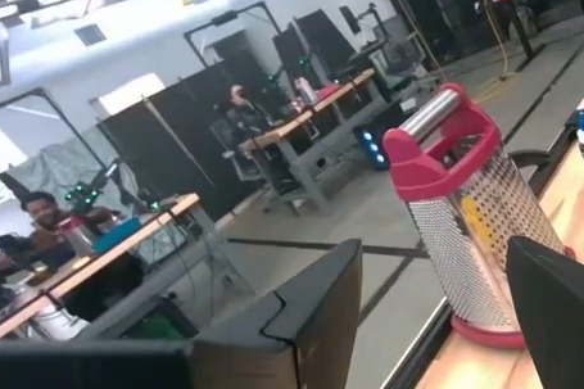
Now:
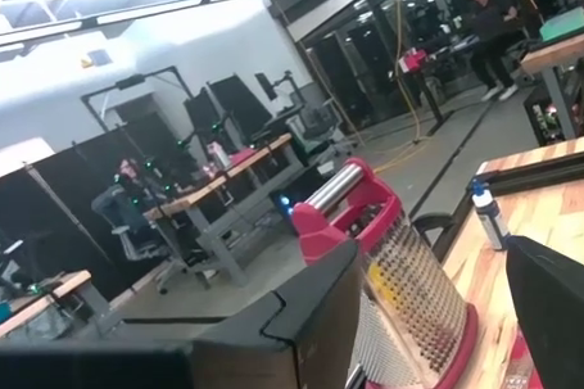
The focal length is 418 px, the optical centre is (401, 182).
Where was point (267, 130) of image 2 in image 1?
[351, 65]
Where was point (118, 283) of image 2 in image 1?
[222, 206]
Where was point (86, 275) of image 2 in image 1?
[195, 197]
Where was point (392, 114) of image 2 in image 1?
[476, 49]
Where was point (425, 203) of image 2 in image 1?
[511, 141]
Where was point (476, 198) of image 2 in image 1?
[581, 133]
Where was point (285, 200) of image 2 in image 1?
[368, 136]
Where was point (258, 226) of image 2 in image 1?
[342, 160]
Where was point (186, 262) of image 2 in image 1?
[278, 191]
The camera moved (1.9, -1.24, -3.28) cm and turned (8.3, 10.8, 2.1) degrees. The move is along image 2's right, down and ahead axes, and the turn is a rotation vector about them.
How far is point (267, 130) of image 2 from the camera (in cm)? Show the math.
Same point in image 1: (351, 65)
Lens distortion: small
With the camera's turn undone = (351, 65) rotated by (-8.3, -10.8, -2.1) degrees = (268, 128)
Disparity in y = 128 - 130 = -2 px, too small to triangulate
Estimated depth ≈ 454.6 cm
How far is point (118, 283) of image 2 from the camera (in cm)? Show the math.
Same point in image 1: (222, 206)
Lens distortion: small
With the camera's turn undone = (222, 206) rotated by (-8.3, -10.8, -2.1) degrees = (116, 283)
Disparity in x = 116 - 118 = -2 px, too small to triangulate
Estimated depth ≈ 408.7 cm
